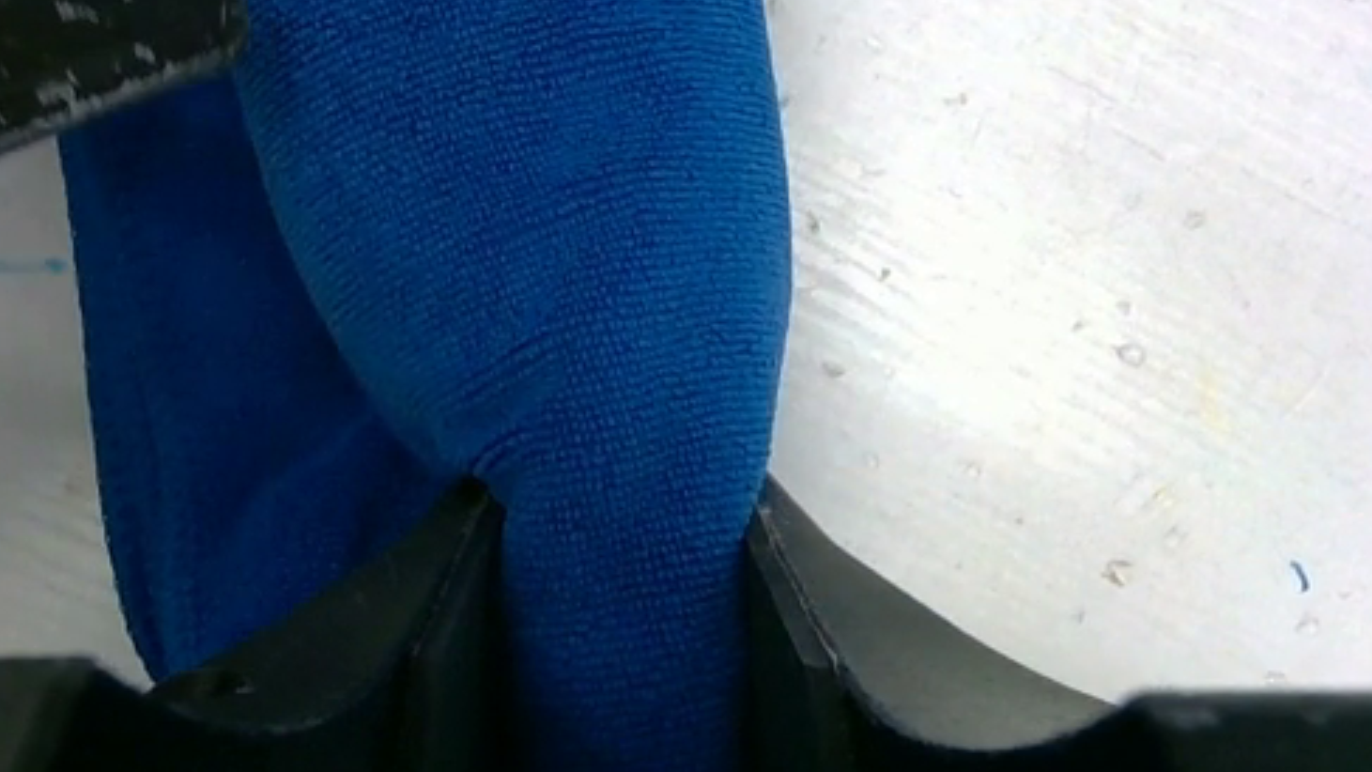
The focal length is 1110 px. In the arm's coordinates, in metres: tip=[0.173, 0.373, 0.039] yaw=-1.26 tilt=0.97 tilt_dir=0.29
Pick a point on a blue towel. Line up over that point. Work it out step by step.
Blue towel: at (469, 232)
Spot straight below the gripper: (620, 483)
Offset right in the image ≈ -0.015 m
Offset up in the image ≈ 0.027 m
Image right, in the arm's axes = (cos(yaw), sin(yaw)) = (cos(-1.26), sin(-1.26)) = (0.306, -0.952)
Image up, in the arm's axes = (-sin(yaw), cos(yaw)) = (0.952, 0.306)
Move = offset right × image right + offset up × image up = -0.015 × (0.306, -0.952) + 0.027 × (0.952, 0.306) = (0.021, 0.023) m
Target = tip + move = (0.173, 0.373) + (0.021, 0.023) = (0.194, 0.396) m
Length of the move = √(0.021² + 0.023²) = 0.031 m
Lined up before the move (within 0.02 m)? 0.031 ≥ 0.02, so no
